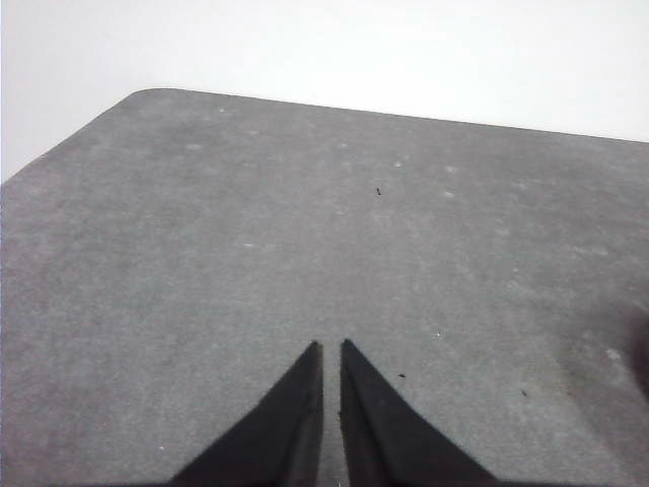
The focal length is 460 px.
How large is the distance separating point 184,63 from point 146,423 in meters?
0.577

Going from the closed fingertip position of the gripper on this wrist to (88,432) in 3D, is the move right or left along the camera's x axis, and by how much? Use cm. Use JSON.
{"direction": "left", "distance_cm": 11.8}

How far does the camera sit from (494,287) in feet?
1.180

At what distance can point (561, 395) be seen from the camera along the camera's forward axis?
0.275 m

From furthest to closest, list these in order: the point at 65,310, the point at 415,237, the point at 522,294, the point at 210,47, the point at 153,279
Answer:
1. the point at 210,47
2. the point at 415,237
3. the point at 522,294
4. the point at 153,279
5. the point at 65,310

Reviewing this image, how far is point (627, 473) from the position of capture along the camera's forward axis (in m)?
0.235

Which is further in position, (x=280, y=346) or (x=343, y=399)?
(x=280, y=346)

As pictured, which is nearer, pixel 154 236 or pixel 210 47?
pixel 154 236

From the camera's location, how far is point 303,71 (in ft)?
2.223

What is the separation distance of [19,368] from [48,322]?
0.120ft

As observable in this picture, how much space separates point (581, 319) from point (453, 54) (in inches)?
18.16

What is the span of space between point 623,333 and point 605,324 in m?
0.012

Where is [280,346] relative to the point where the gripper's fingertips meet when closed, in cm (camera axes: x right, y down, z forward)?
(-3.3, 3.3, 16.0)

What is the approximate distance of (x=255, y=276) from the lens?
337 millimetres

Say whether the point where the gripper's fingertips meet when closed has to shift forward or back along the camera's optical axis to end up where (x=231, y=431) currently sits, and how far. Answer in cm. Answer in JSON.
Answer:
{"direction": "back", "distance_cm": 4.3}

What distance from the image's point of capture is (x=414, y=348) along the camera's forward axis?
0.293 meters

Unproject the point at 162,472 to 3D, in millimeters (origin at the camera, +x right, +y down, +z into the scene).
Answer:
(-77, 104, 210)

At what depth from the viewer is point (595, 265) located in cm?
40.4

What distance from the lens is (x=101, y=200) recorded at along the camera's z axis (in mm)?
403

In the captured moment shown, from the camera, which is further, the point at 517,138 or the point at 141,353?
the point at 517,138

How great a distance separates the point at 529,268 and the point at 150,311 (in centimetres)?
29.8

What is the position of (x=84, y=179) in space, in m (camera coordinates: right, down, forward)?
(-0.231, -0.061, 0.432)

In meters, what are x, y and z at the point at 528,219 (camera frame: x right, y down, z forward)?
(0.197, -0.024, 0.463)

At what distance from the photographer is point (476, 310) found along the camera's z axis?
33.2 centimetres

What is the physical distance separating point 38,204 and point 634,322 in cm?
48.0

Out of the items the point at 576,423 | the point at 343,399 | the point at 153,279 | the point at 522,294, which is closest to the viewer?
the point at 343,399

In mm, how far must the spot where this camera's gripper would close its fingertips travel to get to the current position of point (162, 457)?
141
